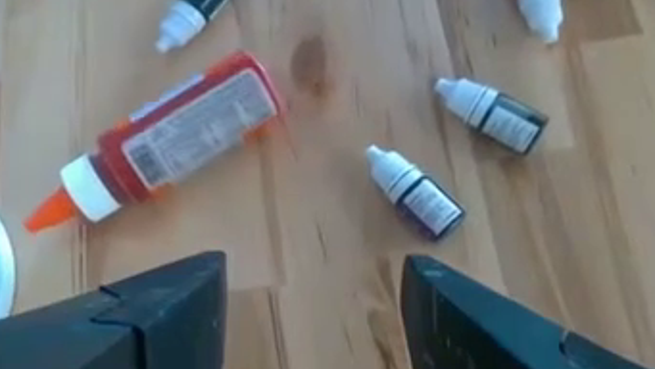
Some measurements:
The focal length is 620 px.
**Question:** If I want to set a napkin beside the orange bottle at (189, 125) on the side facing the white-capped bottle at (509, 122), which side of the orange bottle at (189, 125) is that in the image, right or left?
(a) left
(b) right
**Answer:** b

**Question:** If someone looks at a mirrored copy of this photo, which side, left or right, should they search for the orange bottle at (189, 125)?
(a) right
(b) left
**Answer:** a

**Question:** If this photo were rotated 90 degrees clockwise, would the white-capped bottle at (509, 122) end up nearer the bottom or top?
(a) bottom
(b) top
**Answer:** a

